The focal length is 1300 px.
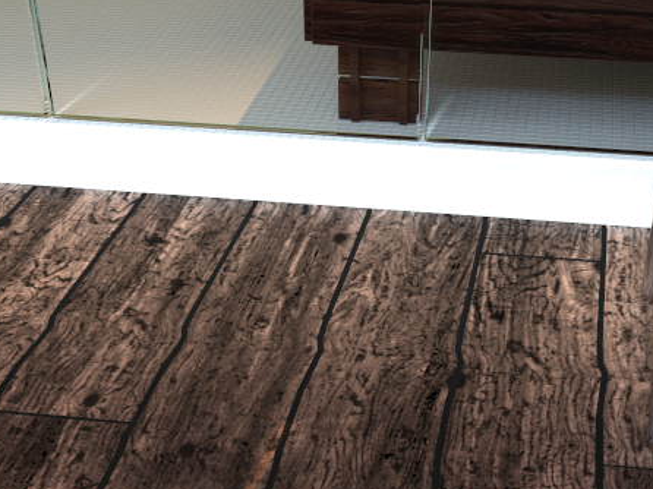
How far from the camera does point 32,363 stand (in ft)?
6.33

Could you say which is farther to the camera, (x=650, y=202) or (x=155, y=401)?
(x=650, y=202)

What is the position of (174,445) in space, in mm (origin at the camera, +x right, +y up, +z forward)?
(-204, -271, 1739)

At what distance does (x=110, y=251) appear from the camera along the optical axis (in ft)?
7.39

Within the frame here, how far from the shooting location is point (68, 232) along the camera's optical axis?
7.61 feet

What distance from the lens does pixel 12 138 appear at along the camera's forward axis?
8.06ft

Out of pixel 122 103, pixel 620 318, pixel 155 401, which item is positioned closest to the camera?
pixel 155 401

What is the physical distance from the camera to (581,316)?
2033mm

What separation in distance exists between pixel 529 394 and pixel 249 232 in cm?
68

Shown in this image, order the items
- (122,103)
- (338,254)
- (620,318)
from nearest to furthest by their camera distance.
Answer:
(620,318)
(338,254)
(122,103)

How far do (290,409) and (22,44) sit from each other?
95 cm

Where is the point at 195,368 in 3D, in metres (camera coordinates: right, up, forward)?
(-0.19, -0.18, 1.91)

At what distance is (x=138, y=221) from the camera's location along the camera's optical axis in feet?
7.73

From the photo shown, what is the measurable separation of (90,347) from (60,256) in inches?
12.4

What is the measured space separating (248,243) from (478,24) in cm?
54

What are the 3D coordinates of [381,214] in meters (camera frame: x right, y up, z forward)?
(0.10, 0.05, 2.37)

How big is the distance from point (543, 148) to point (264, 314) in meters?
0.62

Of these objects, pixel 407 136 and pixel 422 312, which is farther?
pixel 407 136

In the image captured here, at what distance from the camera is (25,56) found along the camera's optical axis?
2397mm

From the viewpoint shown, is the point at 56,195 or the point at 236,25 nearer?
the point at 236,25

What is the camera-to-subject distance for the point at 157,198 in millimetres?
2446

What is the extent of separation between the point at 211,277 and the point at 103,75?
0.47 meters

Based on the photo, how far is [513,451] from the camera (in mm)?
1717
